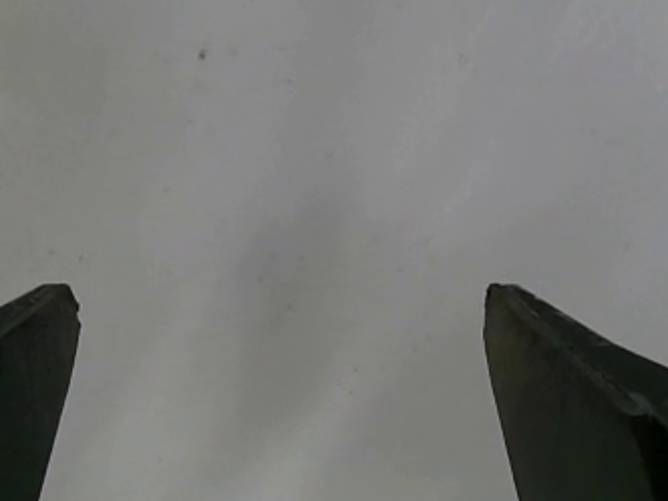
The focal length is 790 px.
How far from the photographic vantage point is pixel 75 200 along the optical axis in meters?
0.249

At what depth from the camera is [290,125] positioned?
0.227 meters

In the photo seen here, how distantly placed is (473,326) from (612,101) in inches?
3.02

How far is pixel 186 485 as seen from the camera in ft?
0.933

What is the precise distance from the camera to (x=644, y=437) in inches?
3.14

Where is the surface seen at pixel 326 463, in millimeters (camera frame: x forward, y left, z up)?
(269, 3, -72)

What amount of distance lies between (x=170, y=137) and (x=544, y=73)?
0.358 ft

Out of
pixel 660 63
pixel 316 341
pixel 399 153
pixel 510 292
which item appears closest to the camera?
pixel 510 292

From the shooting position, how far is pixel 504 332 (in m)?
0.133

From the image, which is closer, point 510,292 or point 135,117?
point 510,292

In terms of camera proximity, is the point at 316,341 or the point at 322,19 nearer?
the point at 322,19

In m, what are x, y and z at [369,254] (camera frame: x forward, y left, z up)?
(0.238, -0.010, -0.001)

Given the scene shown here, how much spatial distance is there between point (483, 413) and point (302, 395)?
5.8 centimetres

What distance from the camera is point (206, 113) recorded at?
0.230 metres

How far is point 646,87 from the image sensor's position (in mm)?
206

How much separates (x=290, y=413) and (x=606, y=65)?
146 mm

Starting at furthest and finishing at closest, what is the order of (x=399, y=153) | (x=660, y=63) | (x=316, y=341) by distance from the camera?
(x=316, y=341) > (x=399, y=153) > (x=660, y=63)

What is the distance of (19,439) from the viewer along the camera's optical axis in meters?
0.122

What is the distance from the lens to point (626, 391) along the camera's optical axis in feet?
0.303

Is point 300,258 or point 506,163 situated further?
point 300,258

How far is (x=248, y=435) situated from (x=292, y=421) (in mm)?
17

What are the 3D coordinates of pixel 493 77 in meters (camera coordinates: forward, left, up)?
(0.211, -0.043, 0.047)
